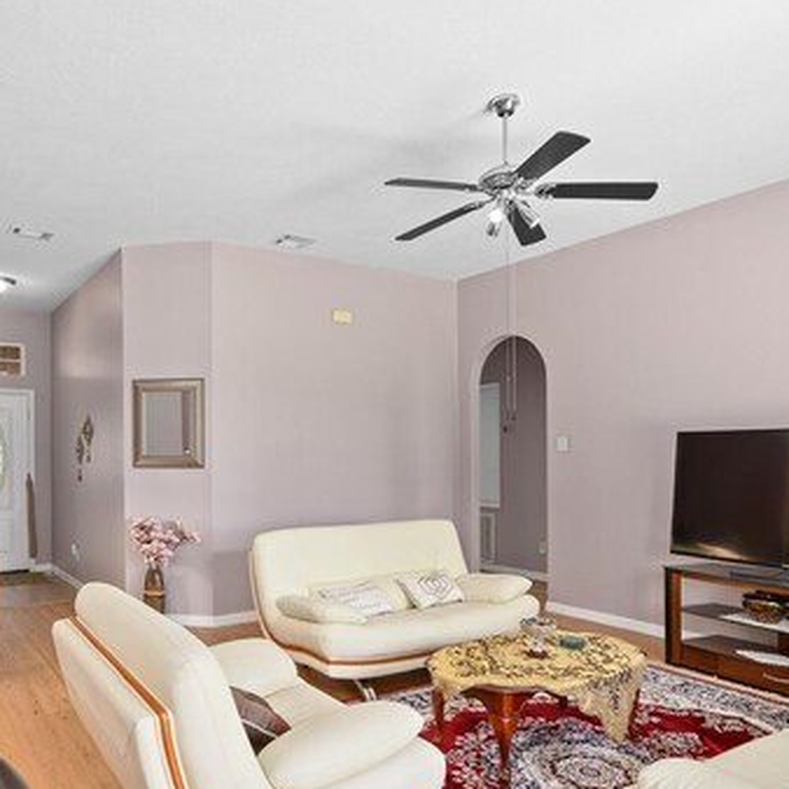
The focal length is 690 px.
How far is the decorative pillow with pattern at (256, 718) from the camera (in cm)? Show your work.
Endpoints: (231, 686), (269, 743)
Actual span ≈ 19.7 cm
Span in pixels = √((269 − 231)² + (743 − 686)²) = 69 px
Depth = focal length × actual span / span in pixels = 690 × 19.7 / 69 = 197.0 cm
